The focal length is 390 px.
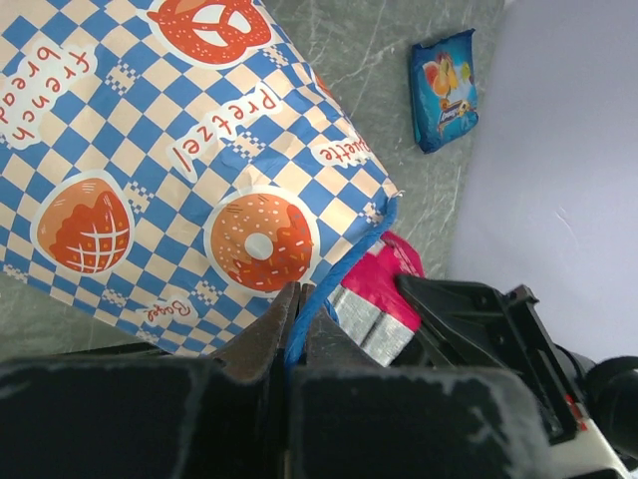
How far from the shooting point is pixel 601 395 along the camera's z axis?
269mm

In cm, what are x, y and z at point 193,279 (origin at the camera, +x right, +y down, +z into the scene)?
(-5.3, 1.6, 16.7)

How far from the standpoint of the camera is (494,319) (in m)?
0.262

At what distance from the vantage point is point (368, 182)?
0.536 ft

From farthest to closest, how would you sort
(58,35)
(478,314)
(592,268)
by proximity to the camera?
(592,268), (478,314), (58,35)

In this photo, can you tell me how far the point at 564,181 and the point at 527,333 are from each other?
25.94 inches

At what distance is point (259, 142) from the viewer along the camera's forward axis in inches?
6.08

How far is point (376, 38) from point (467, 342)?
1.712ft

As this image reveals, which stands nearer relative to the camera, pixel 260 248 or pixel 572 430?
pixel 260 248

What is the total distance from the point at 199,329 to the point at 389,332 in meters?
0.110

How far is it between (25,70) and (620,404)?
0.375m

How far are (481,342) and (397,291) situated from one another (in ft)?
0.215

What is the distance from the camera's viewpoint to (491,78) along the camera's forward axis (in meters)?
0.870

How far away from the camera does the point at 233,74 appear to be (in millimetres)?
157

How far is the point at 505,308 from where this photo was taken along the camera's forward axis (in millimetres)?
266

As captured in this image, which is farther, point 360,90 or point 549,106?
point 549,106

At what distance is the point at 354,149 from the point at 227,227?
6.4 cm

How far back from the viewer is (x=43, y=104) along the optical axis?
0.478ft

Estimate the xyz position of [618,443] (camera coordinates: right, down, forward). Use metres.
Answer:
(0.198, 0.132, 0.255)

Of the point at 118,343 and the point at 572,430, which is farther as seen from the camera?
the point at 118,343

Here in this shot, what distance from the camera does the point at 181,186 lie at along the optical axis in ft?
0.496

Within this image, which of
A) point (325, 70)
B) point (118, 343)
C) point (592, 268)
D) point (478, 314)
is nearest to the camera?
point (478, 314)

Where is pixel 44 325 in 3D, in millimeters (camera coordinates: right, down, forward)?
(-272, 83, 384)
